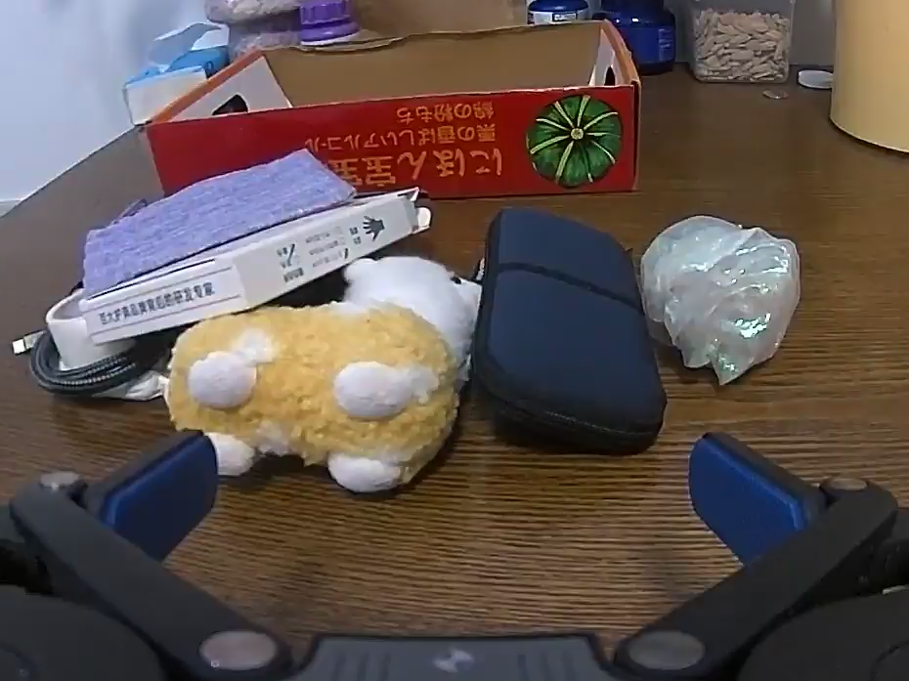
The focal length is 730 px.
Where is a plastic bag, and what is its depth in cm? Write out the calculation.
Pixel: (722, 285)
Edges: (685, 362), (744, 227)
Span in the image = sqrt((744 - 685)**2 + (362 - 227)**2) = 147 px
Real span ~ 5.6 cm
Distance = focal length * real span / span in the image = 730 * 5.6 / 147 = 27.8 cm
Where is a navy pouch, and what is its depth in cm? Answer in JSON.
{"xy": [564, 364], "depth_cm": 24.5}
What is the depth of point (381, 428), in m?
0.224
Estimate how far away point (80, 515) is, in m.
0.074
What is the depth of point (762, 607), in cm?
6.1
